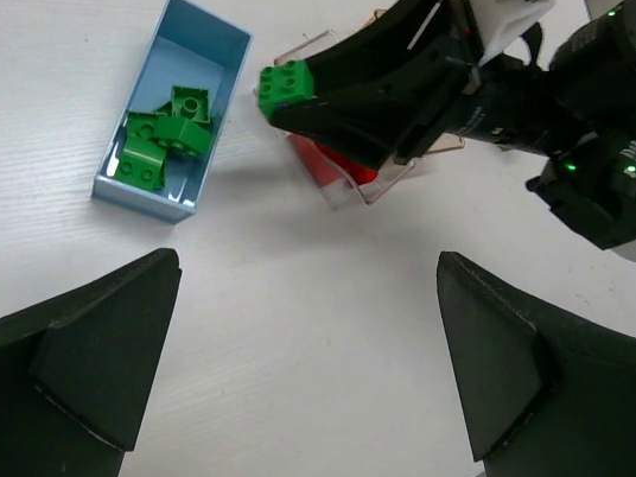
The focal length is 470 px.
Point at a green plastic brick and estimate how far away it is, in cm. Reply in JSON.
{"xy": [285, 84], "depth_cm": 29.9}
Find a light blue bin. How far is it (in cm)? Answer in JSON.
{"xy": [197, 50], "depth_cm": 43.9}
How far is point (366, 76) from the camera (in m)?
0.322
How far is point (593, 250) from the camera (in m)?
0.710
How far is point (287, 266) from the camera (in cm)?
46.1
